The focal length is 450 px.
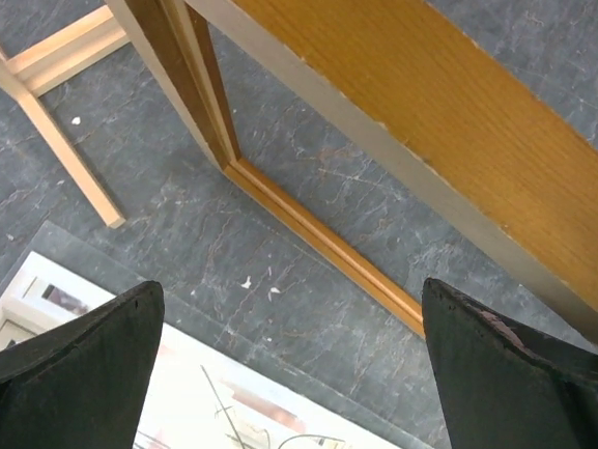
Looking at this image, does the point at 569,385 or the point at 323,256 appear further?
the point at 323,256

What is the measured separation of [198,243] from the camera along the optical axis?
0.386 m

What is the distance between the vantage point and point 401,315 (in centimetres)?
39.8

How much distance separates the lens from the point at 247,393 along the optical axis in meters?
0.373

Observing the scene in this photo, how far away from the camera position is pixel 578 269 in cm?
7.3

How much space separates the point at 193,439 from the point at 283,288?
0.143m

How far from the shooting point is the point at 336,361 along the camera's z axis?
15.37 inches

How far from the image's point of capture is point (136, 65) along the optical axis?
39.7 centimetres

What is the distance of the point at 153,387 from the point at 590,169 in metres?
0.362

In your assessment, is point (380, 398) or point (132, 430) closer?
point (132, 430)

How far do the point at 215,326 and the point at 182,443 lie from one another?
3.82 inches

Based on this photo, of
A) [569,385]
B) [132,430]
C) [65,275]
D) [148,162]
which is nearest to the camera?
[569,385]

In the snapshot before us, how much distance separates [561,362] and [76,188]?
0.382 m

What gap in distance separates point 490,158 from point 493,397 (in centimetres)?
5.3

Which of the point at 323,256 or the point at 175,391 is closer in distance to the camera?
the point at 175,391

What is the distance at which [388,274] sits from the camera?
408mm

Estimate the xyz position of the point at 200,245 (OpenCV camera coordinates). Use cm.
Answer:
(-8.5, 1.8, 38.6)

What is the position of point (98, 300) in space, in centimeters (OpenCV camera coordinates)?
(-16.4, 6.2, 36.3)

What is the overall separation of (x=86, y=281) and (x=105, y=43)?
20.2cm

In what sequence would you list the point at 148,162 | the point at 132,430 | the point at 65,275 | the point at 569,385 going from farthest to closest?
1. the point at 148,162
2. the point at 65,275
3. the point at 132,430
4. the point at 569,385

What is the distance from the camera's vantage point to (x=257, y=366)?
1.245ft

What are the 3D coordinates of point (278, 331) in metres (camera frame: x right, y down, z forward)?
(-0.018, 0.092, 0.386)

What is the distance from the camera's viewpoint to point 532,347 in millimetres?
88
